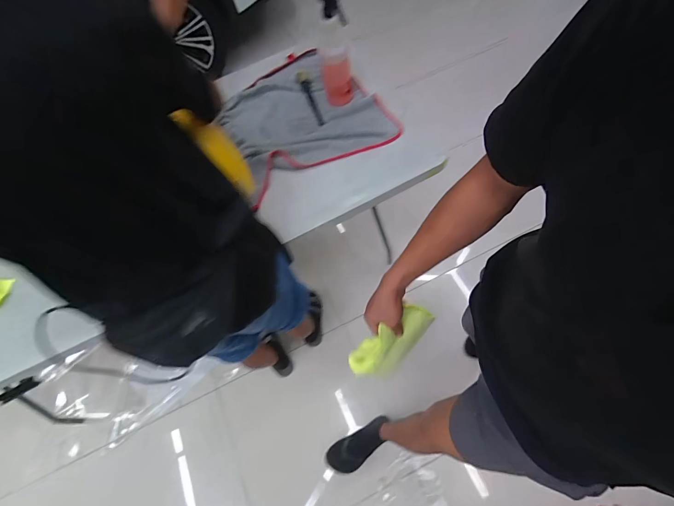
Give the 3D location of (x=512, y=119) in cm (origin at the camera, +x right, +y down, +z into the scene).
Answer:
(20.1, -15.3, 37.6)

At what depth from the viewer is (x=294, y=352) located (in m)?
1.424

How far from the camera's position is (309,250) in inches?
56.81

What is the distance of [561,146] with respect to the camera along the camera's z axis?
15.38 inches

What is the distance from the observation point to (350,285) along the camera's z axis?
4.996 ft

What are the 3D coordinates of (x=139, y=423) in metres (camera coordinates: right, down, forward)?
(-0.851, 0.734, 1.419)

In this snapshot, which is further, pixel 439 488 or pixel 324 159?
pixel 439 488

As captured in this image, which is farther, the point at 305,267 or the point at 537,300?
the point at 305,267

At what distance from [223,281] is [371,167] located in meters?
0.558

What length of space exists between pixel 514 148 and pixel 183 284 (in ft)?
1.720

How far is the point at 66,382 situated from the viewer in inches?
54.86

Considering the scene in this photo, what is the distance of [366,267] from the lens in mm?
1537

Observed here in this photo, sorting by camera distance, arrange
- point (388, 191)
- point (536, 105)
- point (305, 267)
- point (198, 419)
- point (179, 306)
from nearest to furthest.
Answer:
point (536, 105) < point (179, 306) < point (388, 191) < point (305, 267) < point (198, 419)

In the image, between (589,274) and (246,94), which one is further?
(246,94)

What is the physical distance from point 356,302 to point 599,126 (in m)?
1.227

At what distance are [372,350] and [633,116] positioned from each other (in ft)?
1.701

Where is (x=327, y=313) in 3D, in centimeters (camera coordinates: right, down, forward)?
(-4.5, 27.1, 148.6)

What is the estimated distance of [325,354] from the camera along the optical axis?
1.468 meters

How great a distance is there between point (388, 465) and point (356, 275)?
2.477 ft

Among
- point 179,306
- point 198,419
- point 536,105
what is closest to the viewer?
point 536,105

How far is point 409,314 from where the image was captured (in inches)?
26.56

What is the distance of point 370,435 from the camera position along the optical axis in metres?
1.233

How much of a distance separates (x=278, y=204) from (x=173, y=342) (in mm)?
451
